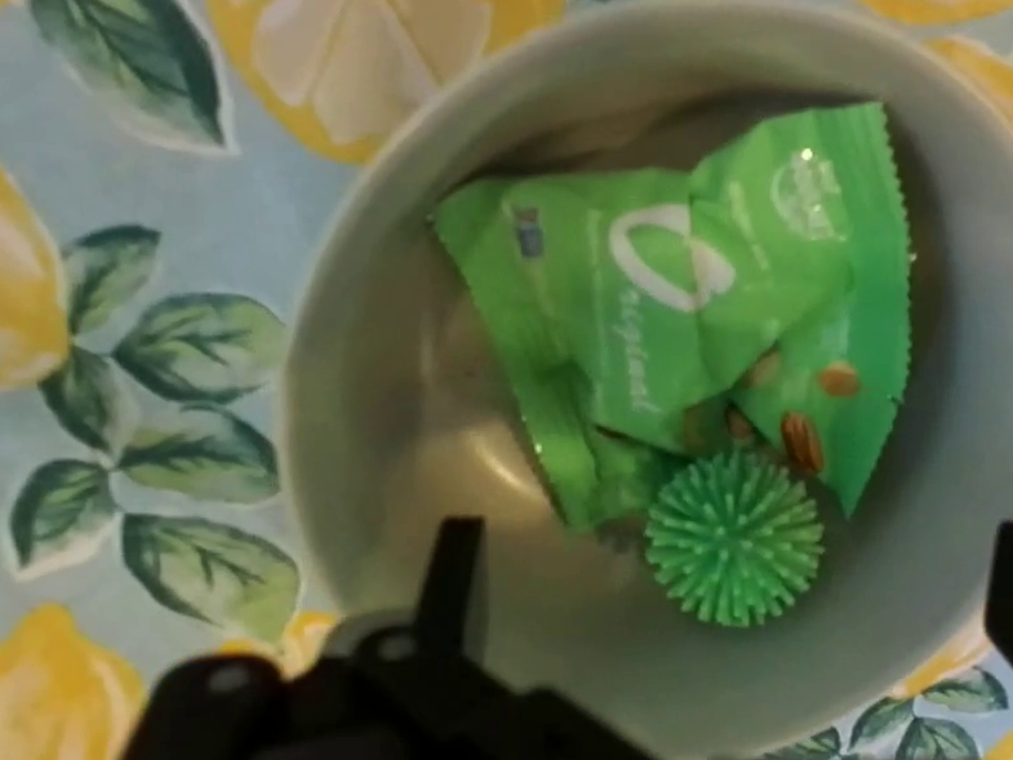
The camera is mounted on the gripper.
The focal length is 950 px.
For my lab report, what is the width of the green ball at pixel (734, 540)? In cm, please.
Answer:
3.8
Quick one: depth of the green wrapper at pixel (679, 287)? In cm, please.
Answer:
18.3
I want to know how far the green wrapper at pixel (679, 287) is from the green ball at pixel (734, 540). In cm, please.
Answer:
5.4
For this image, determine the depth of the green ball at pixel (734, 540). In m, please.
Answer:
0.198
